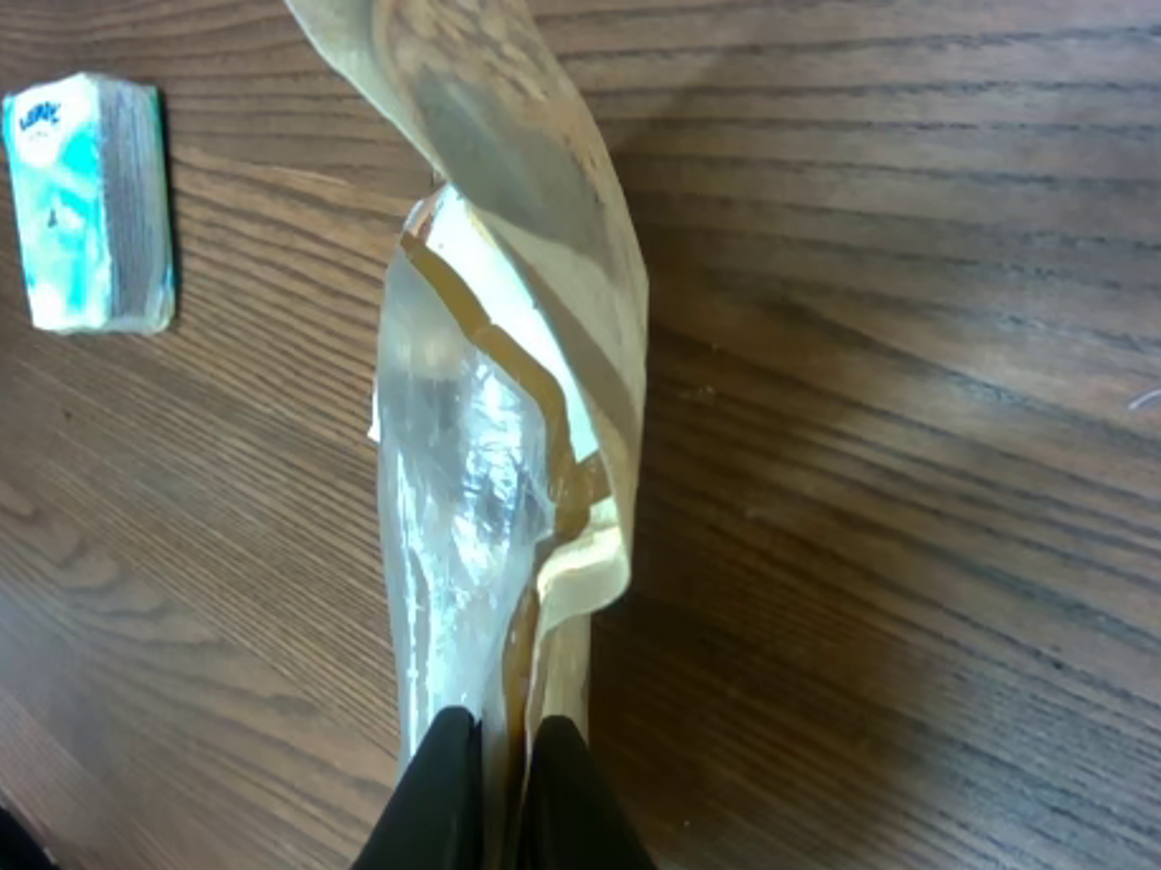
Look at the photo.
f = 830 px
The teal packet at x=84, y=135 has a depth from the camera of 24 centimeters.
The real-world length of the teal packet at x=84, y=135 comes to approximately 7 centimeters.
